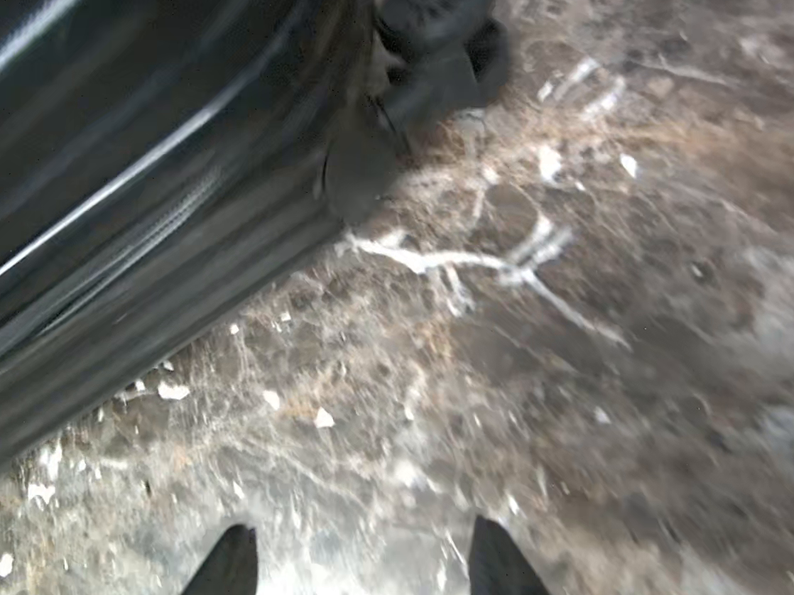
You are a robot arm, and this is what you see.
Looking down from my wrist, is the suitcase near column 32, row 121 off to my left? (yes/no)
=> Yes.
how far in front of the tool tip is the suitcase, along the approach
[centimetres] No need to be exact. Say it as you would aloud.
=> Five centimetres.
